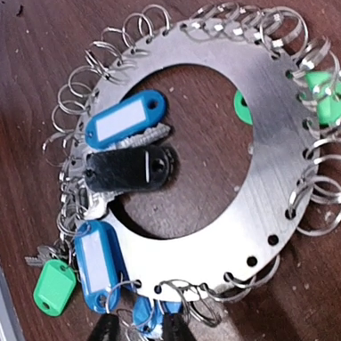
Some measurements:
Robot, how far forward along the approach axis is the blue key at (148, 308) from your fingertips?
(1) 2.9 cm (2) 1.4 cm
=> (1) 2.9 cm
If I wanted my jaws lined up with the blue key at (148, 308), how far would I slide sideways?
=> Right: 0.5 cm.
